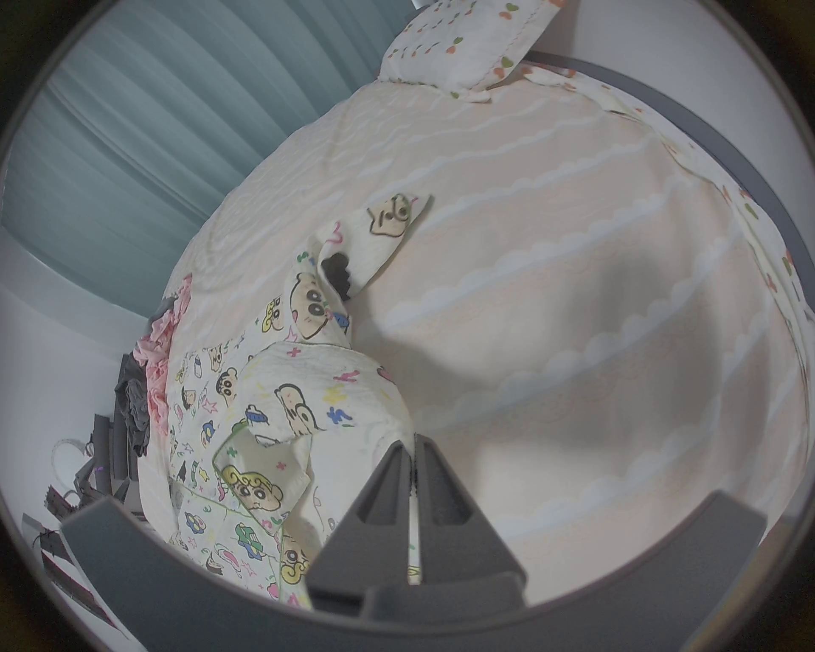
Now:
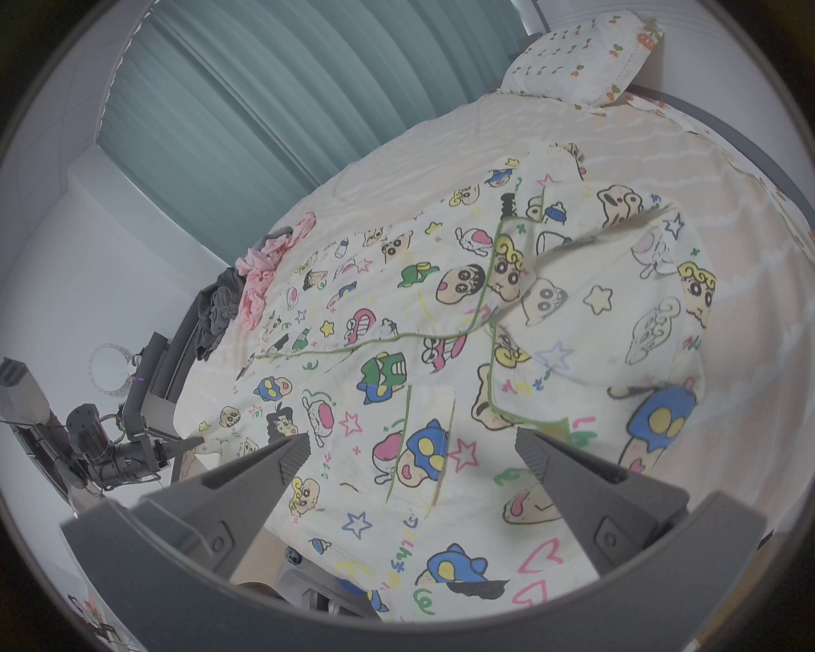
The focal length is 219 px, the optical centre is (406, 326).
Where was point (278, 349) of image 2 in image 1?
[182, 480]
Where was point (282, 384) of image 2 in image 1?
[197, 521]
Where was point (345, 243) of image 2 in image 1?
[198, 362]
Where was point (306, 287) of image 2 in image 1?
[185, 406]
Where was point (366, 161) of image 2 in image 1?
[242, 191]
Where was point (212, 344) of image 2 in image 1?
[143, 439]
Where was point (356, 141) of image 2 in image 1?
[238, 161]
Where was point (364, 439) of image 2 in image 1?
[260, 581]
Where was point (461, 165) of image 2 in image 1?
[293, 228]
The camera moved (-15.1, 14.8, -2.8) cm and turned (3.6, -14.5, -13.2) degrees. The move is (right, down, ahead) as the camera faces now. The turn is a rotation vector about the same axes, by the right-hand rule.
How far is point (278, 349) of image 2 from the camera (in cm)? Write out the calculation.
In image 1: (182, 480)
Lens distortion: too large to triangulate
Depth ≈ 31.1 cm
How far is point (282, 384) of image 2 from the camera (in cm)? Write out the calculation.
In image 1: (197, 521)
Lens distortion: too large to triangulate
Depth ≈ 25.8 cm
